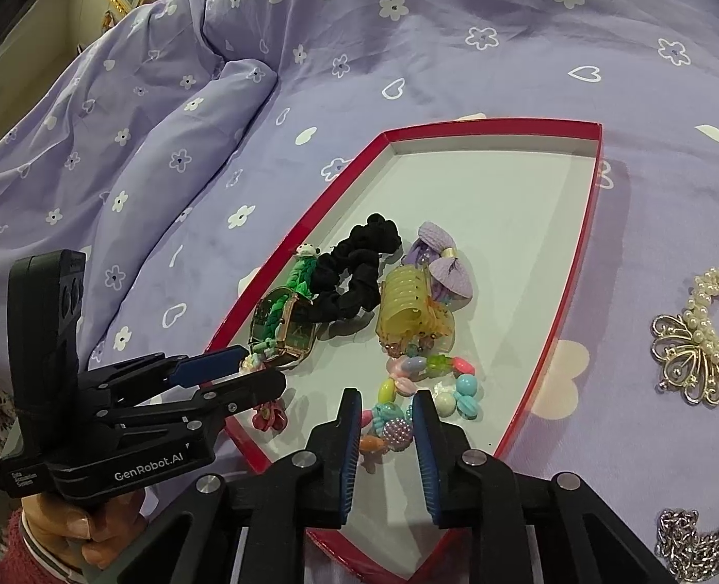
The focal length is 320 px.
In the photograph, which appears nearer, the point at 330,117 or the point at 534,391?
the point at 534,391

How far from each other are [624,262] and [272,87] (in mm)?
708

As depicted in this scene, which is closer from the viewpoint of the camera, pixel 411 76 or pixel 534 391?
pixel 534 391

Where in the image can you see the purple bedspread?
[477, 40]

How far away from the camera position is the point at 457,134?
0.801ft

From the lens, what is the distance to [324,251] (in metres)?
0.257

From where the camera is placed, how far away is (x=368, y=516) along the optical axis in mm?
117

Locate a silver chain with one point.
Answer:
(704,546)

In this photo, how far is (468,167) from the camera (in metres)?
0.231

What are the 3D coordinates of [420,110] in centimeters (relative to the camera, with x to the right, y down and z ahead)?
(6.5, -20.8, 31.4)

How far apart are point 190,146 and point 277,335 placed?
0.524 m

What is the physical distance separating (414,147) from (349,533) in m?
0.310

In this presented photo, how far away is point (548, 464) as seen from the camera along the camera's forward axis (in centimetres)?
9.3

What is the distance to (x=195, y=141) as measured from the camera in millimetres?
511

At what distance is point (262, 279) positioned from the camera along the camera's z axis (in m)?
0.248

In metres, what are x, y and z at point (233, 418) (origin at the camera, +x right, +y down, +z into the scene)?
(-0.084, 0.081, 0.185)

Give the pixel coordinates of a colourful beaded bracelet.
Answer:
[445, 403]

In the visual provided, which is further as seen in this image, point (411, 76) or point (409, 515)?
point (411, 76)

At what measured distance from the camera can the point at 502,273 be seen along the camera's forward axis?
0.161m

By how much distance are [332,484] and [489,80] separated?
1.240ft
